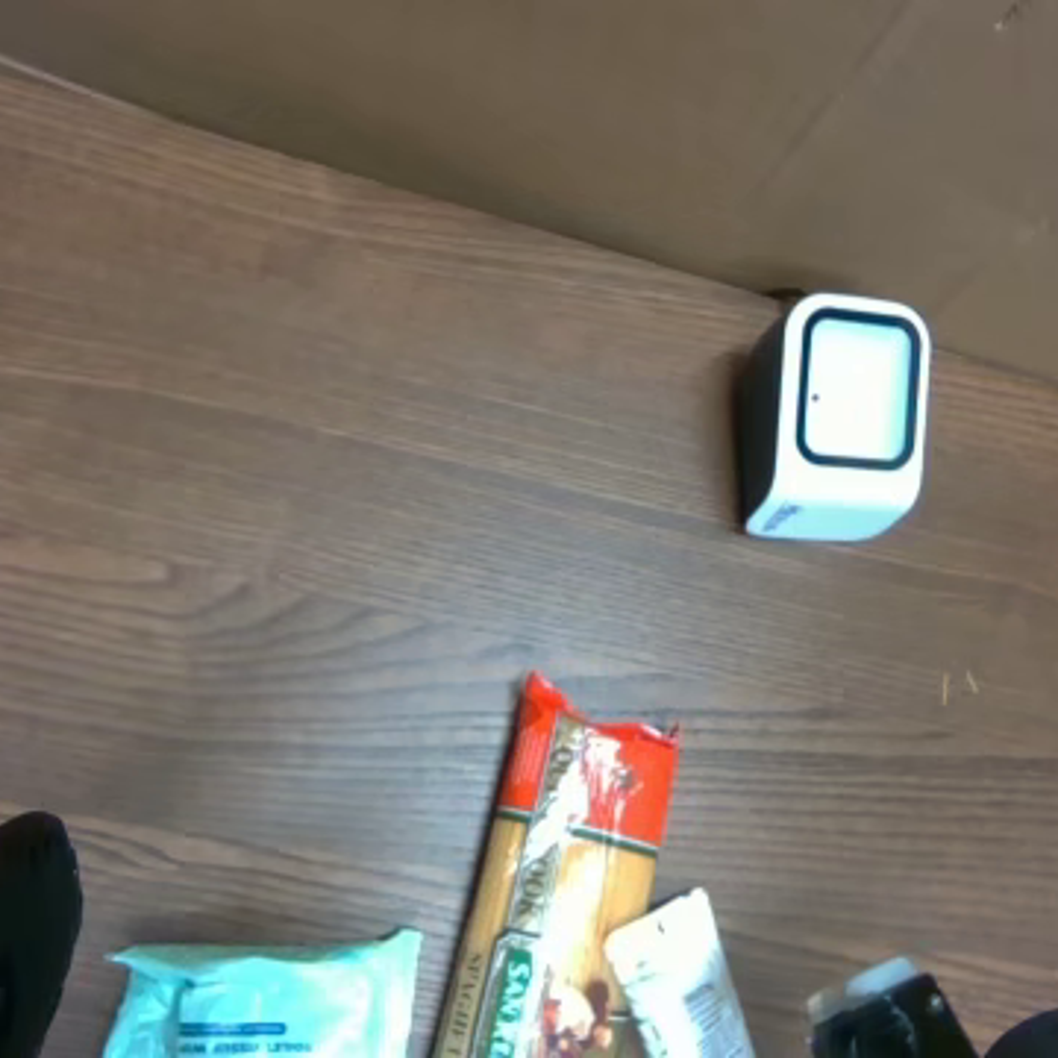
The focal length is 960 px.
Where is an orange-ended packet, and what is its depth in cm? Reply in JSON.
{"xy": [577, 833], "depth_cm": 45.3}
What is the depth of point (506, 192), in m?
0.570
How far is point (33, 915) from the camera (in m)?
0.088
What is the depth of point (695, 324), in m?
0.598
